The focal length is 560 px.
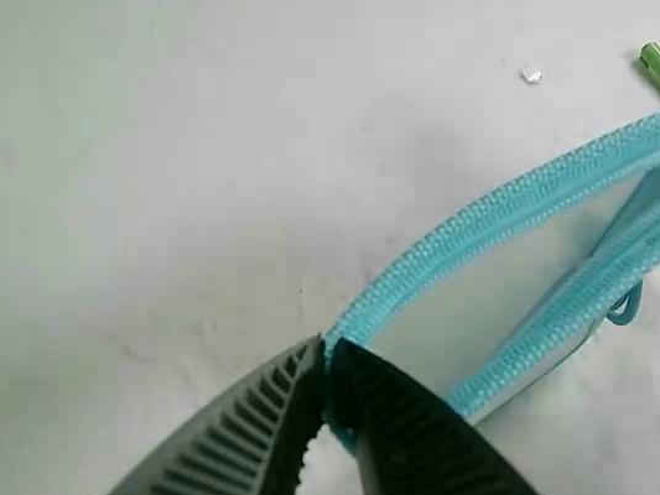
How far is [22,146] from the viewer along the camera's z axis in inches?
14.29

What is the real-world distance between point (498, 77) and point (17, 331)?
325mm

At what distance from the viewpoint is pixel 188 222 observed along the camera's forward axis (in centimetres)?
33.8

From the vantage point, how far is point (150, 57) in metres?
0.374

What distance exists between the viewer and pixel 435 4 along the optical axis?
1.209ft

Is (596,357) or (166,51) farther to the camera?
(166,51)

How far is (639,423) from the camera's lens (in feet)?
0.884

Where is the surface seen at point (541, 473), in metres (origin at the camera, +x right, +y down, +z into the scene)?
(0.100, 0.107, 0.263)

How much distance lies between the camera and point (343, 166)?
0.341m

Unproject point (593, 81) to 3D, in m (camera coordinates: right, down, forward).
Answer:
(0.165, -0.104, 0.343)

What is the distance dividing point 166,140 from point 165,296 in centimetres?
10.0

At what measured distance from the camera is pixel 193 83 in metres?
0.366

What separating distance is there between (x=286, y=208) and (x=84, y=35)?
0.189 meters

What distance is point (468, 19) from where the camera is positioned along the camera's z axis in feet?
1.192

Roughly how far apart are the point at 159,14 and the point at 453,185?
231 millimetres

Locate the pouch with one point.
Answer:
(503, 298)

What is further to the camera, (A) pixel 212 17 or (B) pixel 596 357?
(A) pixel 212 17
